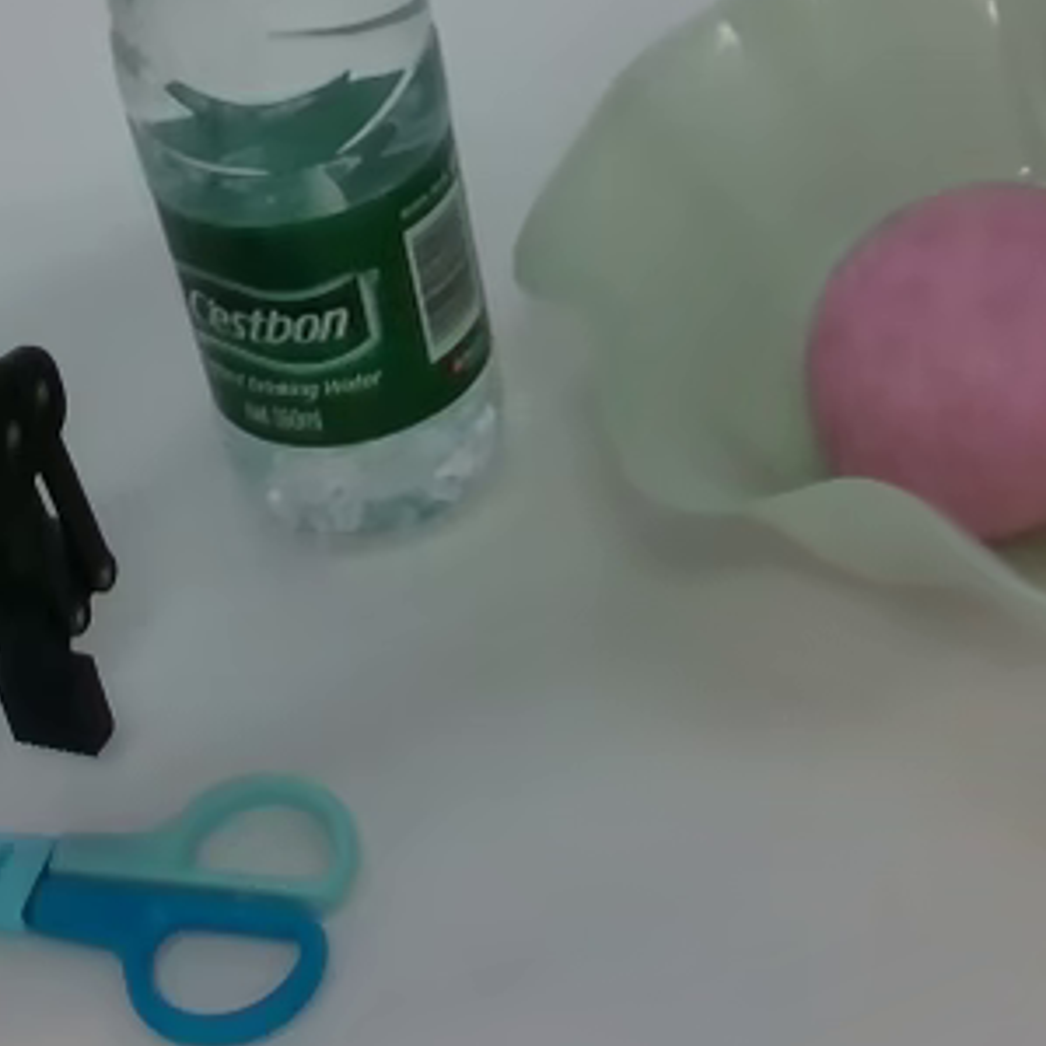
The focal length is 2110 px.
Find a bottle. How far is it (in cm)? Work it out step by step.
Location: (278, 61)
Endpoints: (152, 190), (449, 121)
Apparent span = √((449 − 152)² + (190 − 121)²) = 305 px
True span ≈ 5.6 cm
Depth = focal length × true span / apparent span = 2110 × 5.6 / 305 = 38.7 cm
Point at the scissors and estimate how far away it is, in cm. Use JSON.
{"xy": [124, 893], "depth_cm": 36.8}
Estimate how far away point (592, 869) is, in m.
0.36
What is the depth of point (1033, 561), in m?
0.40
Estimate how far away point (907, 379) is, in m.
0.37
